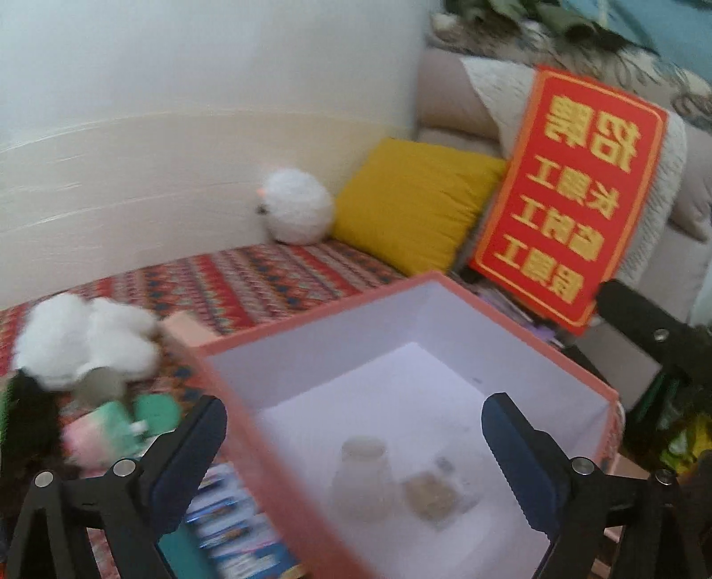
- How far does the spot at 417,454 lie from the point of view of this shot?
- The spot at 417,454 sits about 34.0 centimetres away.
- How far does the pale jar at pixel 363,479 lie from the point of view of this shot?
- The pale jar at pixel 363,479 sits about 30.2 centimetres away.
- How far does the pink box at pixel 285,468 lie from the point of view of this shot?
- The pink box at pixel 285,468 sits about 18.4 centimetres away.
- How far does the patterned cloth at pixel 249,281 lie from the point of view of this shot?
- The patterned cloth at pixel 249,281 sits about 59.5 centimetres away.
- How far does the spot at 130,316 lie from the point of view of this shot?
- The spot at 130,316 sits about 36.4 centimetres away.
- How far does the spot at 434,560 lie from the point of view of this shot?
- The spot at 434,560 sits about 23.3 centimetres away.
